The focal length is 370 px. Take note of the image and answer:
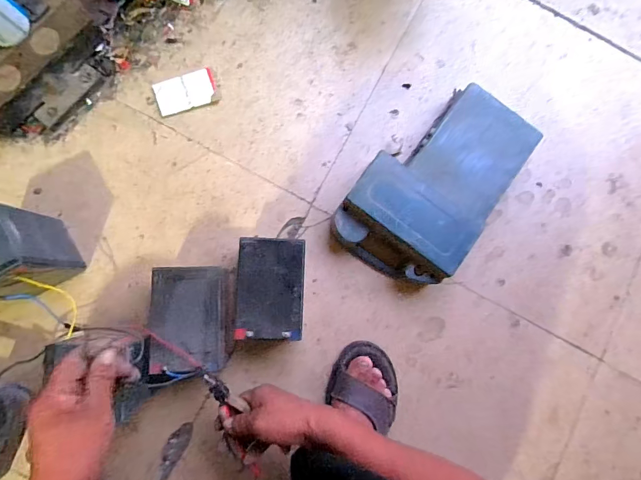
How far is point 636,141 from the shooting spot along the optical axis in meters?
0.697

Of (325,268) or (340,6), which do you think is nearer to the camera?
(325,268)

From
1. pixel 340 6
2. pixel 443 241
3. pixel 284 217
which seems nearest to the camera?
pixel 443 241

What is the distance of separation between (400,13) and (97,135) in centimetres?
60.7

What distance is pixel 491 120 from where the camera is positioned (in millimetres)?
633

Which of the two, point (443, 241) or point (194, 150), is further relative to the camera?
point (194, 150)

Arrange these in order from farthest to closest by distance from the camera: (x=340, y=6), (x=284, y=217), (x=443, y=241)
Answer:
(x=340, y=6)
(x=284, y=217)
(x=443, y=241)

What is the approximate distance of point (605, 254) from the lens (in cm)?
70.0

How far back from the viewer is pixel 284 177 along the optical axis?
2.151 ft

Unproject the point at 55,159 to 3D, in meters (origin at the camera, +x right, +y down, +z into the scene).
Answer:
(-0.449, -0.137, 0.625)

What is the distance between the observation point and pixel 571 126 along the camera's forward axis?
0.720m

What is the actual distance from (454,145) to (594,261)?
0.359m

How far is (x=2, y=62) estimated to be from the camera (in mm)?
524

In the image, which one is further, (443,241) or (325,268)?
(325,268)

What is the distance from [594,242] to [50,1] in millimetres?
990

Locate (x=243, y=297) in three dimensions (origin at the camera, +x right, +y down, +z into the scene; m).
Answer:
(-0.112, 0.084, 0.537)

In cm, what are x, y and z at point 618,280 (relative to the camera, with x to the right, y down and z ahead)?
(56.7, 7.8, 70.1)

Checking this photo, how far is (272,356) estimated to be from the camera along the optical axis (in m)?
0.600

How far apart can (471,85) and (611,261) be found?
428mm

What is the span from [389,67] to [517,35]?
0.267 metres

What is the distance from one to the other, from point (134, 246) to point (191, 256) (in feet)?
0.310

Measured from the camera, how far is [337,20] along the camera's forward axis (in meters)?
0.708

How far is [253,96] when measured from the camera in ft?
2.181
